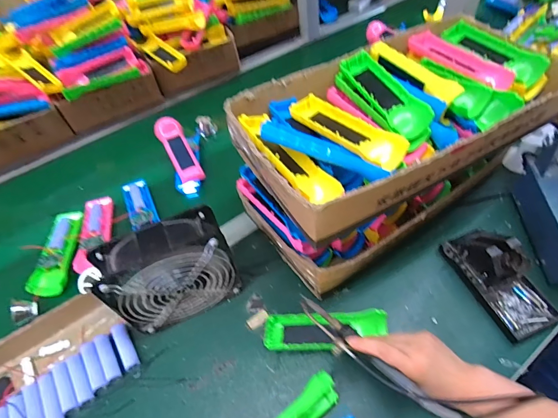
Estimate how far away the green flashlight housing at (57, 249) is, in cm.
55.9
